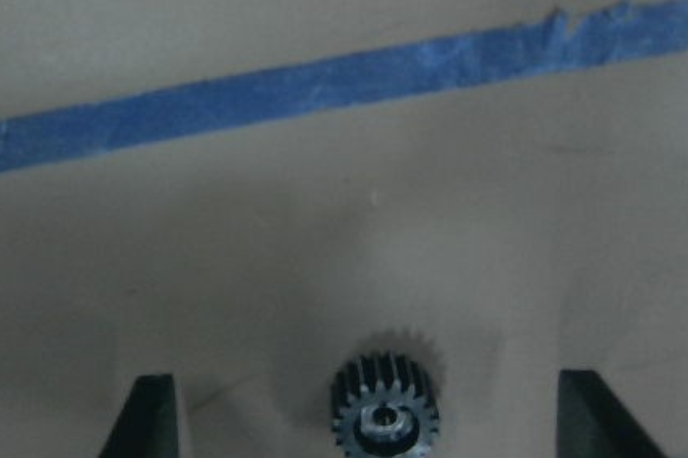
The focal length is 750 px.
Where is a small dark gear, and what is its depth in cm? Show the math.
Pixel: (382, 394)
Edges: (332, 411), (437, 411)
Apparent span = 437 - 332 = 105 px
Actual span ≈ 2.1 cm
Depth = focal length · actual span / apparent span = 750 · 2.1 / 105 = 15.0 cm
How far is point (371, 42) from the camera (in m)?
0.138
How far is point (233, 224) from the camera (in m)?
0.148
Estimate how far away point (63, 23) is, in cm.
13.7
